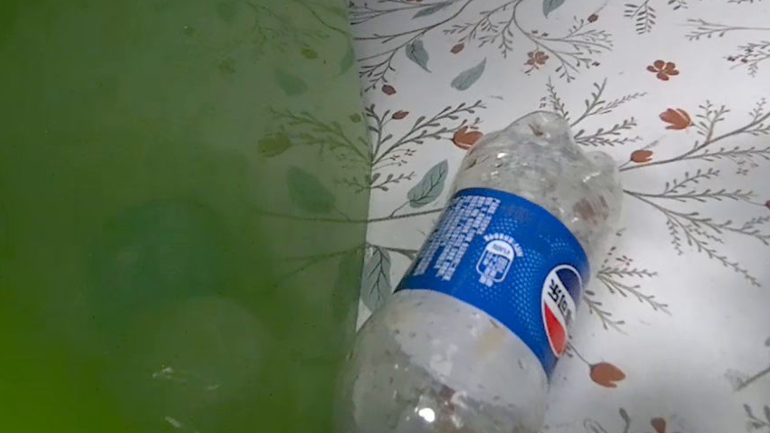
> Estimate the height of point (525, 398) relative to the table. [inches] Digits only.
1.7
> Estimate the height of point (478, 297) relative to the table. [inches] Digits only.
2.2
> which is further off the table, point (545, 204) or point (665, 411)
point (545, 204)
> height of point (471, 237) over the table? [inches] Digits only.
2.2
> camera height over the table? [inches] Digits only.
7.9
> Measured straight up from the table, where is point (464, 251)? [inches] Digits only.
2.2
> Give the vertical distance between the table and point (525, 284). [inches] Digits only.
2.1
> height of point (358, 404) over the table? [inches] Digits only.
1.7
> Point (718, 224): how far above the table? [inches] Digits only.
0.0
